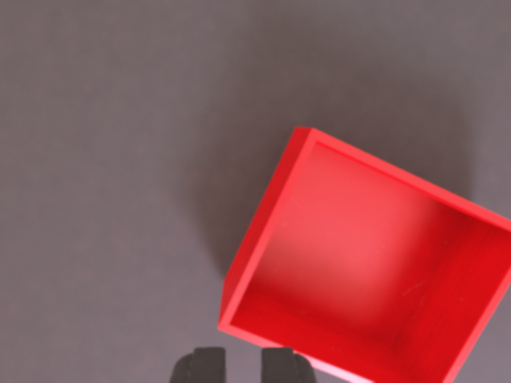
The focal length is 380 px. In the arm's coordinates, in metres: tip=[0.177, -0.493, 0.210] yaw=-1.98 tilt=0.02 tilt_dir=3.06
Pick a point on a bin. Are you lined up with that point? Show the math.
Bin: at (367, 267)
Going straight down, the gripper lands at: (243, 228)
Error right in the image ~ 0.081 m
Error up in the image ~ -0.024 m
Image right, in the arm's axes = (cos(yaw), sin(yaw)) = (cos(-1.98), sin(-1.98)) = (-0.398, -0.917)
Image up, in the arm's axes = (-sin(yaw), cos(yaw)) = (0.917, -0.398)
Move = error right * image right + error up * image up = 0.081 * (-0.398, -0.917) + (-0.024) * (0.917, -0.398) = (-0.054, -0.065) m
New position = tip + move = (0.177, -0.493) + (-0.054, -0.065) = (0.123, -0.558) m
Distance to move = sqrt((-0.054)**2 + (-0.065)**2) = 0.085 m
Lined up (within 0.02 m)? 0.085 >= 0.02, so no
